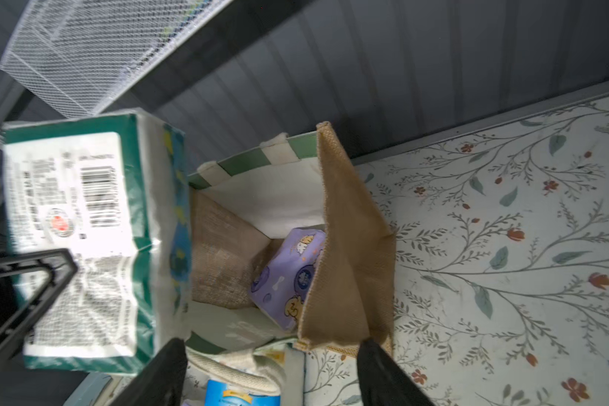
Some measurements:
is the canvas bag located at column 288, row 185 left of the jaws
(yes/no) no
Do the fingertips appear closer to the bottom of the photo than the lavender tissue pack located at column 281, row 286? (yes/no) yes
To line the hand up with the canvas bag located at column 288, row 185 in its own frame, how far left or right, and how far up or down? 17 millimetres to the right / 33 millimetres down
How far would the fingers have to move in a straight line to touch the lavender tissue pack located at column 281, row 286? approx. 258 millimetres
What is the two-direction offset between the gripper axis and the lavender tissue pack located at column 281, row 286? 8 millimetres to the right / 156 millimetres down
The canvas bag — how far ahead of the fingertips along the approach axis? approx. 249 millimetres
